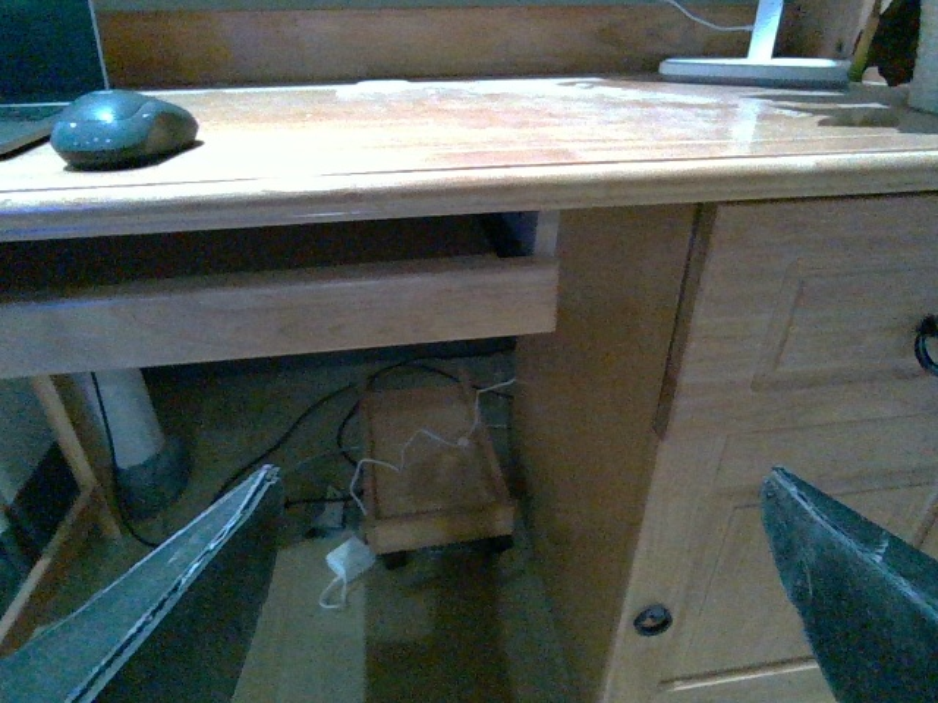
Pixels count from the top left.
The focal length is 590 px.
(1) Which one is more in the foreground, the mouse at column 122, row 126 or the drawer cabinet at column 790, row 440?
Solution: the mouse
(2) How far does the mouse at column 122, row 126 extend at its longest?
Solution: 7.9 cm
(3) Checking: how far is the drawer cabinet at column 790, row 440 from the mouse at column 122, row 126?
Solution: 52.1 cm
